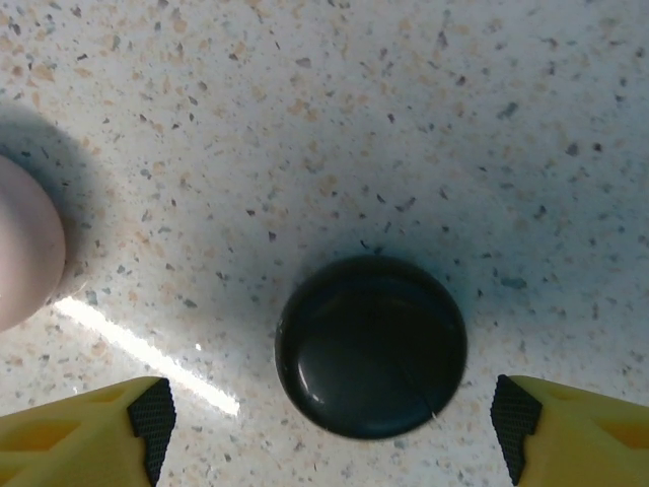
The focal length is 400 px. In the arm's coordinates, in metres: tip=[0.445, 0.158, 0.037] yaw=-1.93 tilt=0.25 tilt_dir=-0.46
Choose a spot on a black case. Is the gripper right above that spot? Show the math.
Black case: at (370, 345)
Where the gripper would land: (331, 381)
Gap right in the picture ≈ 0.009 m
Gap up in the picture ≈ 0.010 m
Picture right, in the arm's axes = (cos(yaw), sin(yaw)) = (cos(-1.93), sin(-1.93)) = (-0.352, -0.936)
Picture up, in the arm's axes = (-sin(yaw), cos(yaw)) = (0.936, -0.352)
Move = gap right × picture right + gap up × picture up = 0.009 × (-0.352, -0.936) + 0.010 × (0.936, -0.352) = (0.006, -0.012) m
Target = tip + move = (0.445, 0.158) + (0.006, -0.012) = (0.451, 0.146) m
Distance to move = √(0.006² + (-0.012)²) = 0.013 m
Lined up (within 0.02 m)? 0.013 < 0.02, so yes
